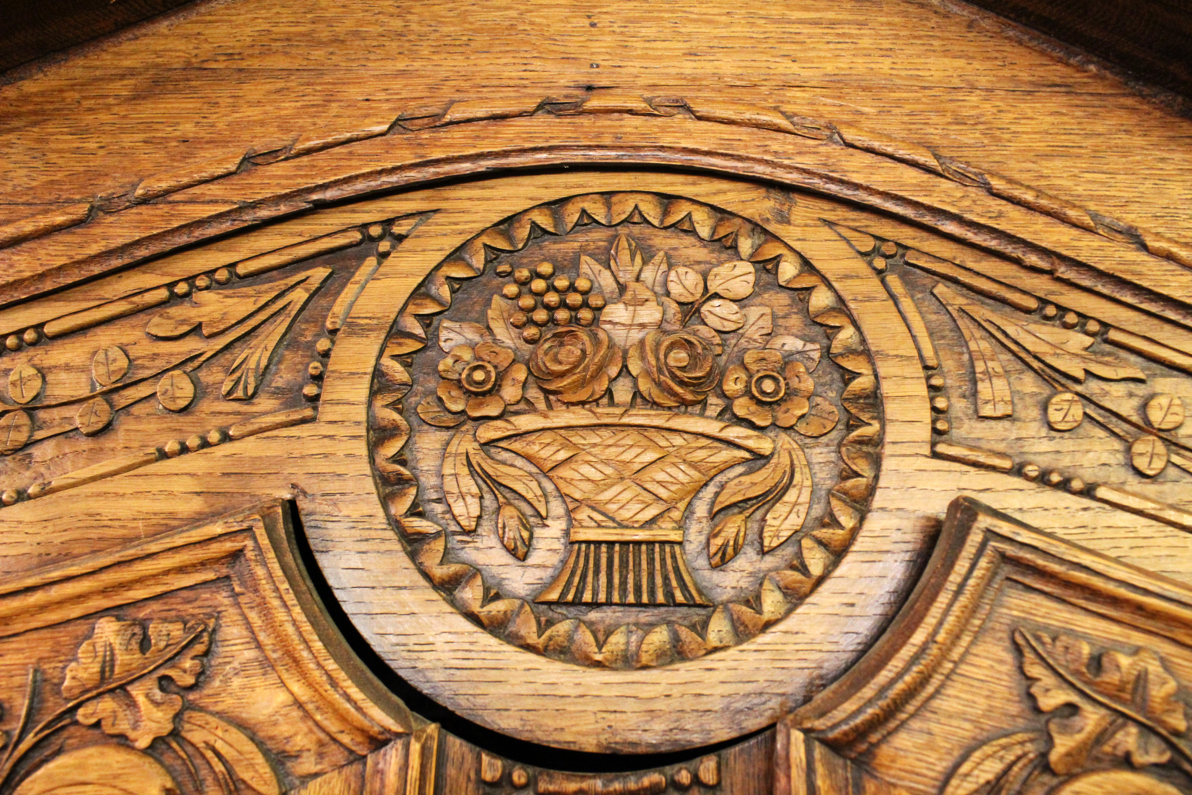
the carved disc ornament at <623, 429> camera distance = 47.9 cm.
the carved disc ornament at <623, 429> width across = 22.0 cm.
